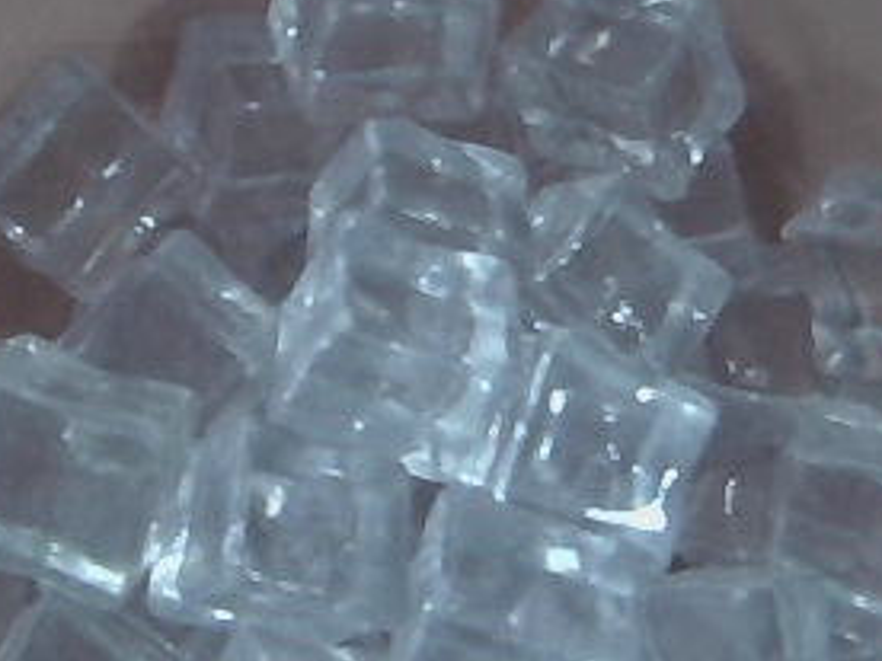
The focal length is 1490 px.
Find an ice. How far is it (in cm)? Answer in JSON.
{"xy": [385, 1], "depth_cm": 18.9}
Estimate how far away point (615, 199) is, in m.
0.194
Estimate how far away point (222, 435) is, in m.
0.174
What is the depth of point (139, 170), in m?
0.196
